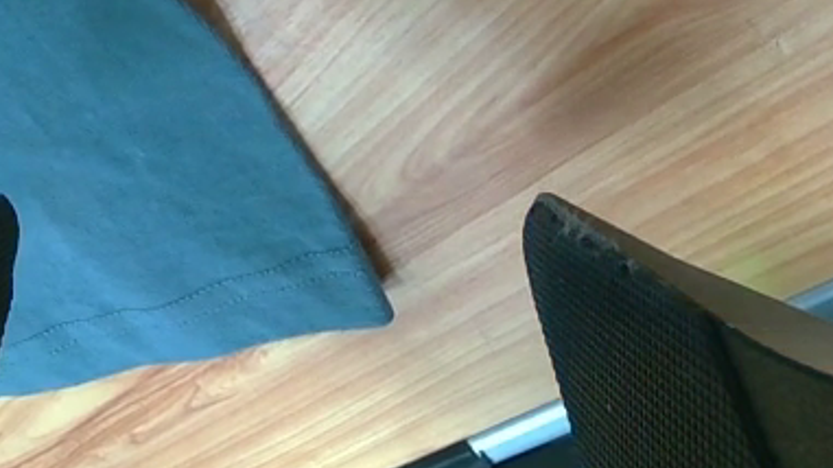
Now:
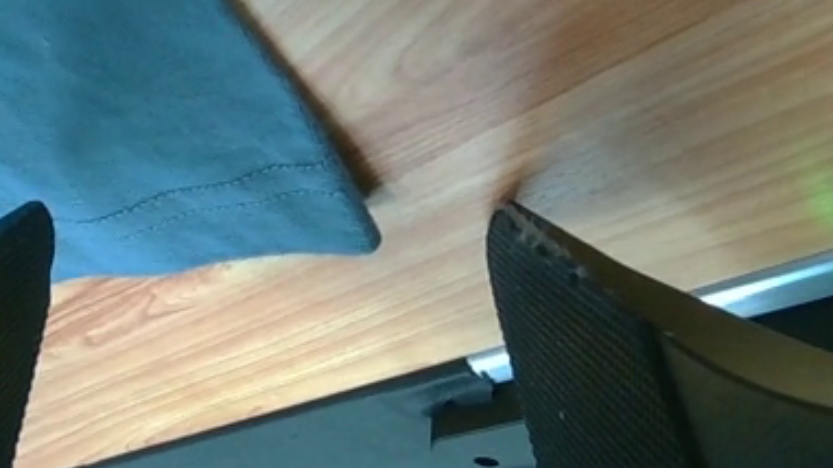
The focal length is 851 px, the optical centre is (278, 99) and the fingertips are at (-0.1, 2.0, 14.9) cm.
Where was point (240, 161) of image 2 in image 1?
[283, 250]
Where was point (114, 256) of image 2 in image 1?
[171, 343]
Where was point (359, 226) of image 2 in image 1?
[377, 301]
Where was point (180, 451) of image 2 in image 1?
out of view
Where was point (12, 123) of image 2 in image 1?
[103, 222]
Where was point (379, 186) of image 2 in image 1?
[391, 272]
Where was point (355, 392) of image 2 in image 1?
out of view
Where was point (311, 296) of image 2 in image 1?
[334, 381]
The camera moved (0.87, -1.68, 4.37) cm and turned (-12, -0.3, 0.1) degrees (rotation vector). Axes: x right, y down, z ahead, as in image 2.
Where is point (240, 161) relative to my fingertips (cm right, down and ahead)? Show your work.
Match in image 1: (283, 250)
Lens distortion: small
Without the rotation = (283, 250) rotated by (12, 0.3, -0.1) degrees = (287, 70)
Parallax in y = 70 - 161 = -91 px
Pixels from centre = 70 - 99 = -29 px
Depth = (focal length * move down - pixels from centre * move ahead) / parallax = (851 * (-1.68) - (-29) * 4.37) / (-91) = (-1429.68 - (-126.73)) / (-91) = -1302.95 / (-91) = 14.3 cm
Right of the camera = (x - centre x) * depth / focal length = (240 - 278) * 14.3 / 851 = -0.6 cm
Down from the camera = (y - centre y) * depth / focal length = (161 - 99) * 14.3 / 851 = 1.0 cm
Offset = (right, down, depth) - fingertips = (-0.6, 1.0, 14.3) - (-0.1, 2.0, 14.9) = (-0.5, -1.0, -0.6) cm
Between the fingers? maybe
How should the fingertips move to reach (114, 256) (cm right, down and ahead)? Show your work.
Match in image 1: (171, 343)
Lens distortion: small
Without the rotation = (171, 343) rotated by (12, 0.3, -0.1) degrees = (180, 159)
Parallax in y = 159 - 256 = -97 px
Pixels from centre = 159 - 99 = 60 px
Depth = (focal length * move down - pixels from centre * move ahead) / parallax = (851 * (-1.68) - 60 * 4.37) / (-97) = (-1429.68 - 262.2) / (-97) = -1691.88 / (-97) = 17.4 cm
Right of the camera = (x - centre x) * depth / focal length = (114 - 278) * 17.4 / 851 = -3.4 cm
Down from the camera = (y - centre y) * depth / focal length = (256 - 99) * 17.4 / 851 = 3.2 cm
Offset = (right, down, depth) - fingertips = (-3.4, 3.2, 17.4) - (-0.1, 2.0, 14.9) = (-3.3, 1.2, 2.5) cm
Between the fingers? no
